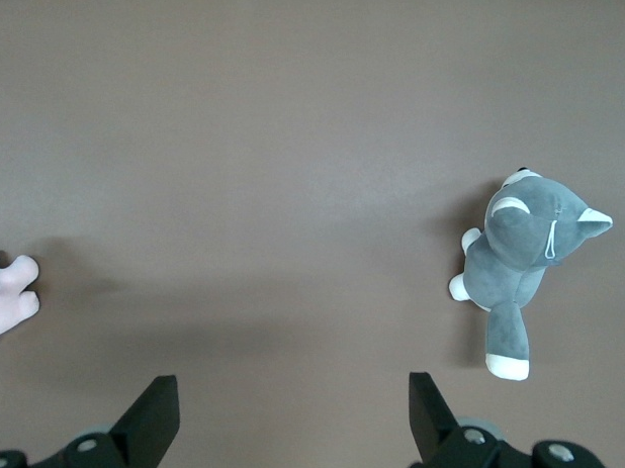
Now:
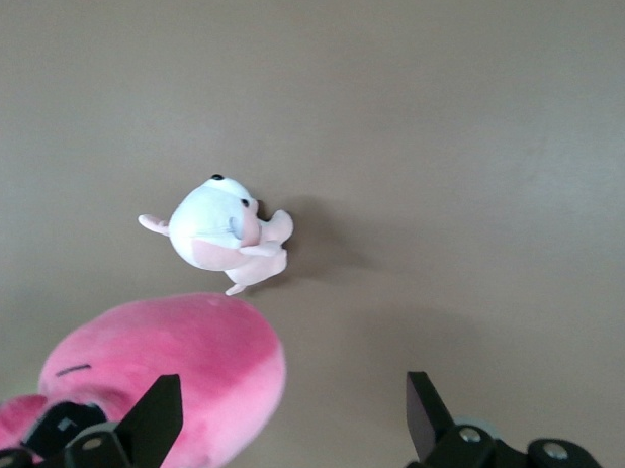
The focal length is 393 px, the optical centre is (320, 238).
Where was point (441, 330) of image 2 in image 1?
[193, 328]
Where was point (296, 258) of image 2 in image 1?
[49, 297]
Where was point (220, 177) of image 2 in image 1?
out of view
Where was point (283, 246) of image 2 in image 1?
[29, 288]
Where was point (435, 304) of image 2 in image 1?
[182, 307]
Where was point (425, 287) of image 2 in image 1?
[171, 295]
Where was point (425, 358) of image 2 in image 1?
[186, 357]
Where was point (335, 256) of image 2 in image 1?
[86, 287]
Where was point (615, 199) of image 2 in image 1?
[290, 194]
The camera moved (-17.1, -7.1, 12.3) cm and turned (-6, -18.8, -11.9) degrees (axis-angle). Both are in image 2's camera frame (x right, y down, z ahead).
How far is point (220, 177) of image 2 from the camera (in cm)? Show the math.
In image 1: out of view, so can't triangulate
Depth by eye ≈ 45.1 cm
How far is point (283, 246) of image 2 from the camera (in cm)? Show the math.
In image 1: (29, 288)
Lens distortion: small
With the camera's turn undone = (29, 288) rotated by (6, 18.8, 11.9) degrees = (195, 203)
Parallax in x = 195 - 283 = -88 px
Pixels from centre = 195 - 320 = -125 px
Depth = (focal length * move right - pixels from centre * move ahead) / parallax = (393 * (-17.1) - (-125) * 12.3) / (-88) = (-6720.3 - (-1537.5)) / (-88) = -5182.8 / (-88) = 58.9 cm
